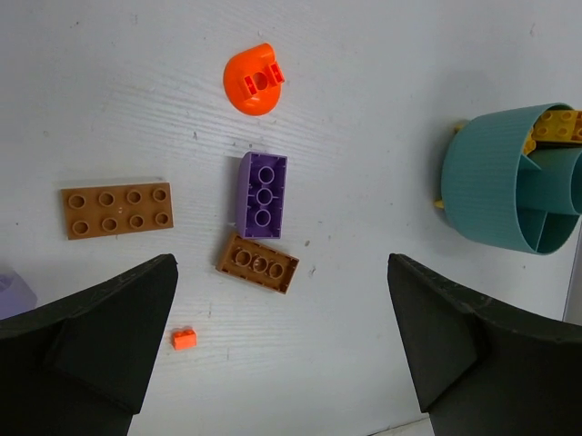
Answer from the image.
If this shot were printed on clear film and looked at from the back, would the purple brick at (261, 172) appear on the right or left of the lilac brick at (16, 297)?
=> left
To tap the lilac brick at (16, 297) on the edge nearest to the gripper, which edge should the gripper aim for, left or right as seen by the camera?
=> right
If the picture were mirrored top-to-bottom, would the purple brick at (261, 172) then sit nearer the top edge than the lilac brick at (16, 297)?
=> no
